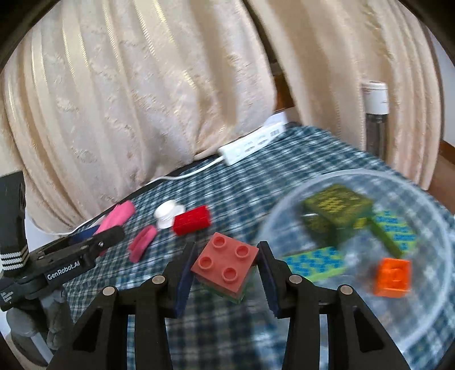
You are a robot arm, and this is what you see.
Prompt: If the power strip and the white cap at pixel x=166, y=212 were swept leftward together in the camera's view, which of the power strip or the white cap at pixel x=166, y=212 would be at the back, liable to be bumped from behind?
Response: the power strip

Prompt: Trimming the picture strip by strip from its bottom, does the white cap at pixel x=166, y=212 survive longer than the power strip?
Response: no

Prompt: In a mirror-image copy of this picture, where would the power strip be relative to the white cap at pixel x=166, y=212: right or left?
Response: left

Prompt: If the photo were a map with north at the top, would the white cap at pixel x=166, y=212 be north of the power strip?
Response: no

